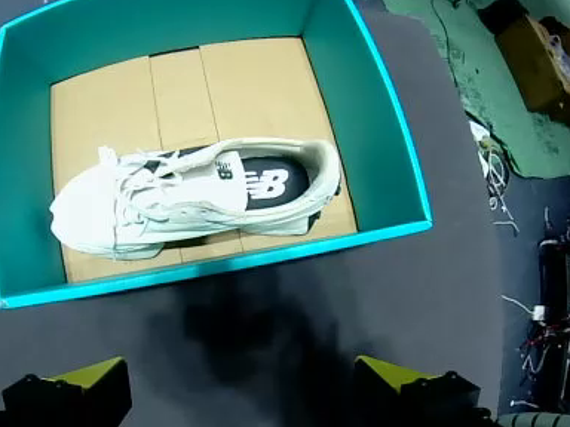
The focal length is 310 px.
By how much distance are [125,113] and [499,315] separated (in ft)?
2.127

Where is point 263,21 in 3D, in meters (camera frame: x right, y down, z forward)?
(-0.019, -0.252, 0.356)

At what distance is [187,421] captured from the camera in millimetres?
304

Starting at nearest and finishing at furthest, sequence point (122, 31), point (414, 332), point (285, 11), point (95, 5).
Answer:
point (95, 5), point (122, 31), point (285, 11), point (414, 332)

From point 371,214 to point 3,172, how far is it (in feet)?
1.234

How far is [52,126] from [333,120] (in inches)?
14.09

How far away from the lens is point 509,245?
1.427 m

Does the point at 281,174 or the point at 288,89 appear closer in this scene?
the point at 281,174

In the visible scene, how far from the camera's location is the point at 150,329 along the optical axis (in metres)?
0.314

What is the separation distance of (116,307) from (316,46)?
1.332 feet

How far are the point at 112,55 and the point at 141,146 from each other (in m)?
0.137

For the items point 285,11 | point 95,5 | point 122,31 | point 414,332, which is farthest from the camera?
point 414,332

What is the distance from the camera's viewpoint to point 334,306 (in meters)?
0.367

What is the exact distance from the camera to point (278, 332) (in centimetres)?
34.6

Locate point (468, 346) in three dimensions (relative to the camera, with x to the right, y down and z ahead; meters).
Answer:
(0.303, 0.198, 0.411)

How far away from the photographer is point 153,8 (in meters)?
0.274

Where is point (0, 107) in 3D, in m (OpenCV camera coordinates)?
(-0.260, -0.114, 0.194)

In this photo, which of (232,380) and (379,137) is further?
(232,380)

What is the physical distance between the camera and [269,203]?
31.3 cm

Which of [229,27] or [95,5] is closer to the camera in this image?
[95,5]

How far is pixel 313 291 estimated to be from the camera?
1.192ft

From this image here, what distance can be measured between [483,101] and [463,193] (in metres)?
1.552

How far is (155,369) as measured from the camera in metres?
0.307
